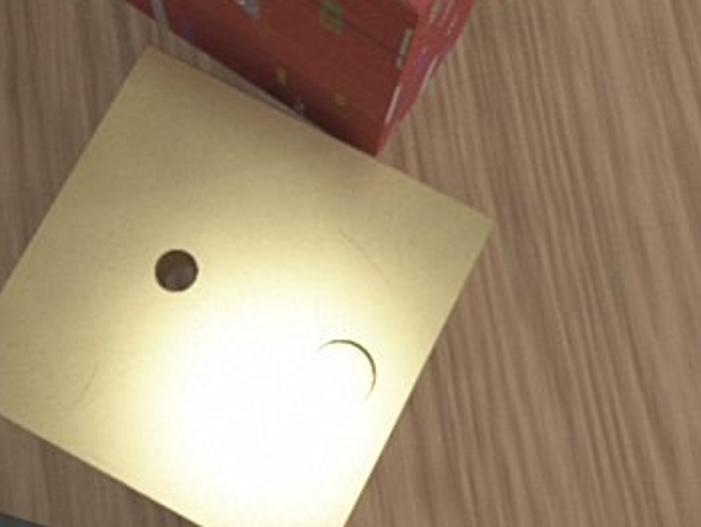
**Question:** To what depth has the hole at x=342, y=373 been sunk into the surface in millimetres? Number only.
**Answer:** 13

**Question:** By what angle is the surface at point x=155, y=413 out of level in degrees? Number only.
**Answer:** 0

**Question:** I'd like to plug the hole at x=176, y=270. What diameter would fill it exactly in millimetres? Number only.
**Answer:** 11

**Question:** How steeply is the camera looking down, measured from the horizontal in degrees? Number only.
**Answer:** 79

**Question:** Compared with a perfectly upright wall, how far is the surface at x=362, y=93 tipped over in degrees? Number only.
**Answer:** 0

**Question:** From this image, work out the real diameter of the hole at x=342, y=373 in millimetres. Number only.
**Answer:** 17

